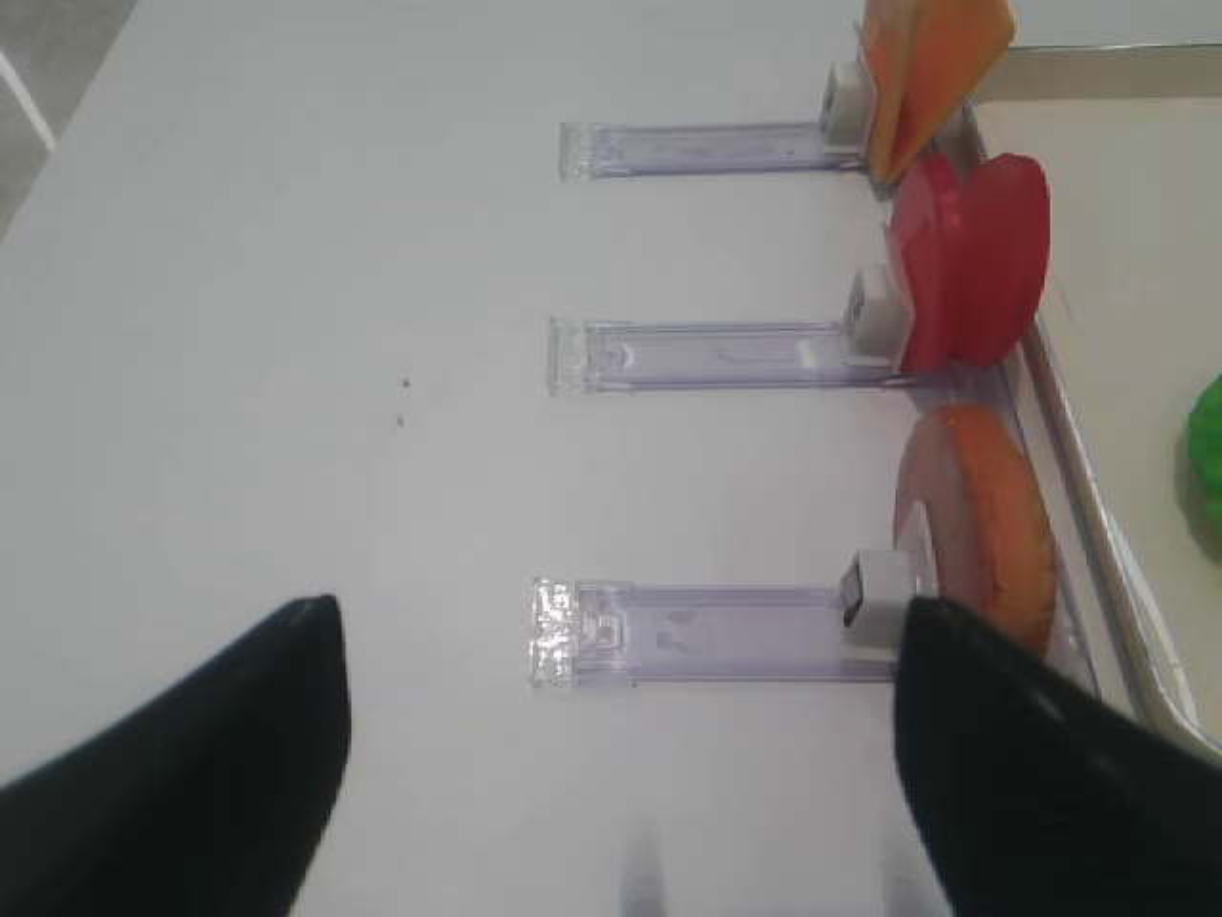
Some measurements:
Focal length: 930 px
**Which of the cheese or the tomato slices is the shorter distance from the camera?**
the tomato slices

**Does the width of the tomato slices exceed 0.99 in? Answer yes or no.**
yes

